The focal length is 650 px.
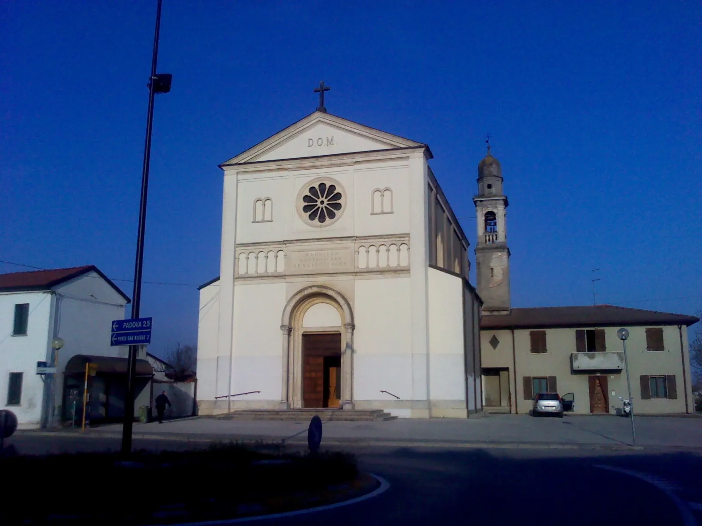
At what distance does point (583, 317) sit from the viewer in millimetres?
44000

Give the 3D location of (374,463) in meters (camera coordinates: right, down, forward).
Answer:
(0.49, 4.27, 13.75)

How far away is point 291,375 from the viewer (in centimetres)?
3228

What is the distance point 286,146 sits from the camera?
34906 millimetres

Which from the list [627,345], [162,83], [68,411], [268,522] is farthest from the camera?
[627,345]

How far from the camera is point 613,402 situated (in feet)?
136

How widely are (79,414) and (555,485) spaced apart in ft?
73.1

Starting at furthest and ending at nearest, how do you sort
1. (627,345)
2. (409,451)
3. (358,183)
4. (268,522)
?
(627,345)
(358,183)
(409,451)
(268,522)

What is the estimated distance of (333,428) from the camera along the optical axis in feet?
77.4

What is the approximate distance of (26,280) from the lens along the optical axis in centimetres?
2903

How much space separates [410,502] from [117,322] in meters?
7.04

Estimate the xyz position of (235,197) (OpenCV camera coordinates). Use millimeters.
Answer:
(-6258, -3564, 35062)

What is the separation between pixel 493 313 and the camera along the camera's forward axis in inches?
1906

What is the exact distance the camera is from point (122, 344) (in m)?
12.7

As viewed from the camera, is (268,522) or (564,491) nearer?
(268,522)

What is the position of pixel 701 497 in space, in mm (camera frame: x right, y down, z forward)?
(5168, 3462, 9508)

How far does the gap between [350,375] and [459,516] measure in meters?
23.3

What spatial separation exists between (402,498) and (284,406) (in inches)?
892

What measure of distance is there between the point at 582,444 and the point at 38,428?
67.6ft

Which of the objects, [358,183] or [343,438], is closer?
[343,438]

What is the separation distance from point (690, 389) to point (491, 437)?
26.1 meters

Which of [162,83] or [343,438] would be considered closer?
[162,83]

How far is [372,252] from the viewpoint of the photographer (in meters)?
32.5
